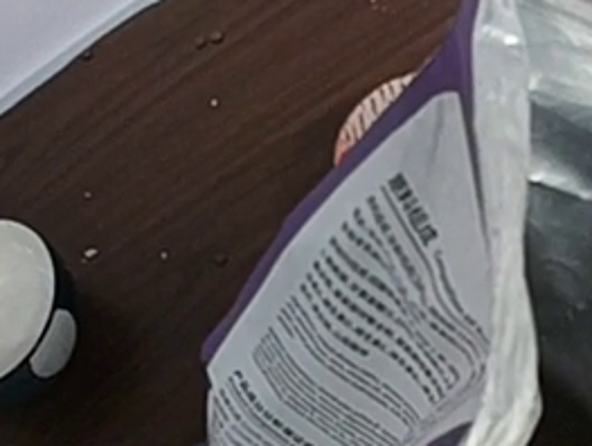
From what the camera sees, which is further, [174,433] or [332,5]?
[332,5]

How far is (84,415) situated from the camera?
44.0 centimetres

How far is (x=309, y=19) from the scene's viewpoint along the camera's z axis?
562 millimetres

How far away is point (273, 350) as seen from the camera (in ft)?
0.498

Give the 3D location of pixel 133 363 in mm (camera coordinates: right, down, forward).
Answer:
(-99, 85, 450)

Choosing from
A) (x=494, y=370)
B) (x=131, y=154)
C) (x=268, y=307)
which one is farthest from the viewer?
(x=131, y=154)

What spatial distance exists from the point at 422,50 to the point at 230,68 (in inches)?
5.58

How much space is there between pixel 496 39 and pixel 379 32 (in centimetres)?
41.7

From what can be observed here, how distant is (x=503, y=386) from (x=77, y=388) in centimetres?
39.5

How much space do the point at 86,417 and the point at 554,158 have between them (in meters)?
0.351

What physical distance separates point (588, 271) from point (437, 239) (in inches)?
3.64

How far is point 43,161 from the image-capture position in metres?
0.552

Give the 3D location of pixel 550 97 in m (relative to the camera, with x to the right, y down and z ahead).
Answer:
(0.057, -0.028, 0.162)

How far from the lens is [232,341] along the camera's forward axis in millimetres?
163

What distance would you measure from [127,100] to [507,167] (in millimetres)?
479

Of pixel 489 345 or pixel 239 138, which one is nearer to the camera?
pixel 489 345

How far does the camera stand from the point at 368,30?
54.2 cm

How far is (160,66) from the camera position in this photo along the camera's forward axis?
0.572m

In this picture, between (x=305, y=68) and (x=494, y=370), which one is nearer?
(x=494, y=370)

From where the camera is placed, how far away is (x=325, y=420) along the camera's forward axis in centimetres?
13.7

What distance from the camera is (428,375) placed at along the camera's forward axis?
0.119 meters

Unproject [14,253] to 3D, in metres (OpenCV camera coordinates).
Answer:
(-0.169, 0.019, 0.434)

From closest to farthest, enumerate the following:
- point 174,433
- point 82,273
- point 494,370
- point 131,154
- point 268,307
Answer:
point 494,370
point 268,307
point 174,433
point 82,273
point 131,154
